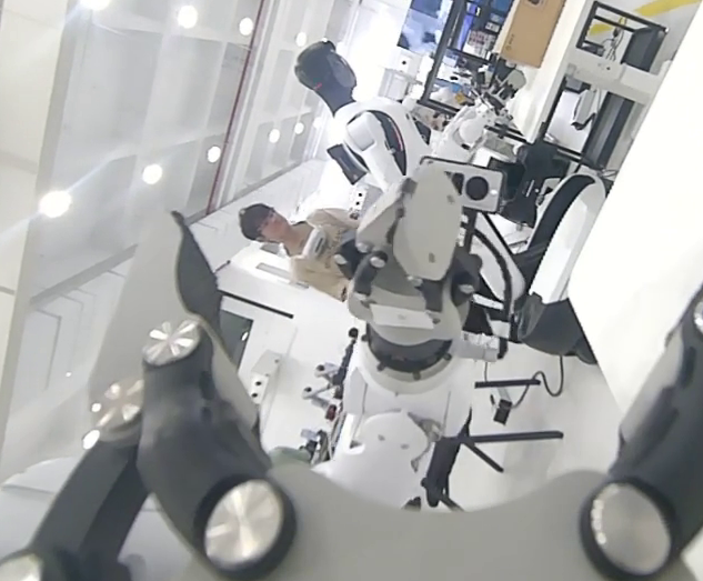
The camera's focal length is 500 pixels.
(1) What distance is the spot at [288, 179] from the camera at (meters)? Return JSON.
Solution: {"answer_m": 5.97}
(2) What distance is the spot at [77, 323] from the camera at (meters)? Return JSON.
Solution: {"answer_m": 4.84}
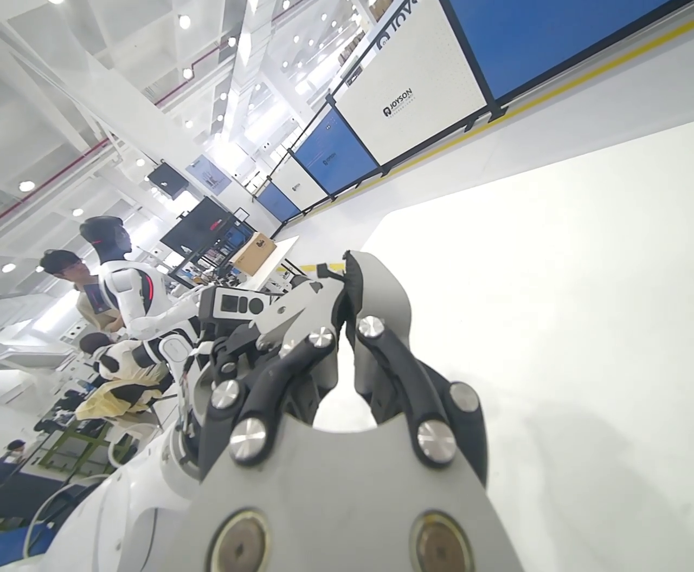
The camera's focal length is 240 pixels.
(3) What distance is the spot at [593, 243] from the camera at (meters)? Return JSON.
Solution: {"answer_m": 0.28}
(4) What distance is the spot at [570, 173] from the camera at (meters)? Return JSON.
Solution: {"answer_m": 0.35}
